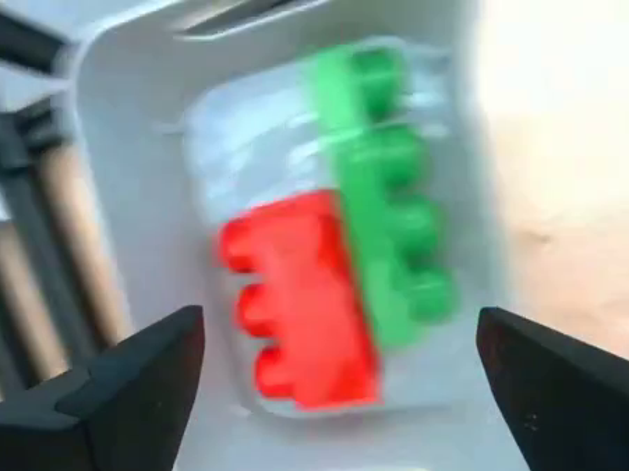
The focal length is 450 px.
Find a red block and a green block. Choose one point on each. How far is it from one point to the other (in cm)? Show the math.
Red block: at (299, 301), depth: about 20.4 cm
Green block: at (391, 195), depth: about 18.5 cm
Offset in the image plane: about 5.9 cm
Depth offset = 20.4 - 18.5 = 1.9 cm
Total distance = sqrt(offset in the image plane^2 + depth offset^2) = sqrt(5.9^2 + 1.9^2) = 6.2 cm
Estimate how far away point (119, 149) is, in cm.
18.5
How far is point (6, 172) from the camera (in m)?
0.236
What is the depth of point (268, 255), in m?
0.205
